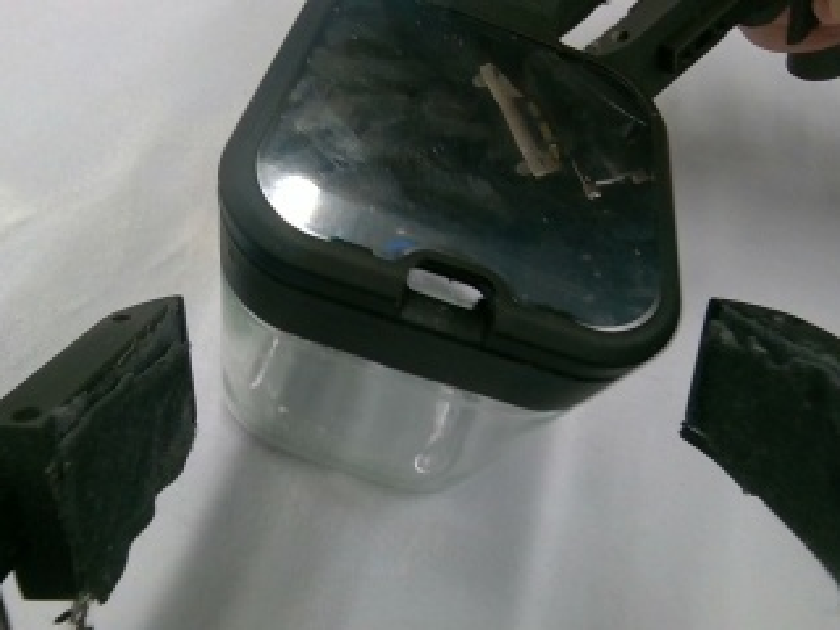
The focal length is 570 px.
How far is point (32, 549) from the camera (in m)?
0.07
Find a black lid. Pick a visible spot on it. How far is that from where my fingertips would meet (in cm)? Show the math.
Where the fingertips would meet: pixel (434, 325), depth ≈ 11.2 cm
Black lid: pixel (447, 198), depth ≈ 8.7 cm
Ahead = object depth - fingertip depth = 8.7 - 11.2 = -2.5 cm
Right of the fingertips ≈ 0.0 cm
Down from the fingertips ≈ -2.0 cm
Straight-line distance = √(ahead² + right² + down²) = √((-2.5)² + 0.0² + (-2.0)²) = 3.2 cm
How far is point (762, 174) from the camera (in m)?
0.26
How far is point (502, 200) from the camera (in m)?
0.09
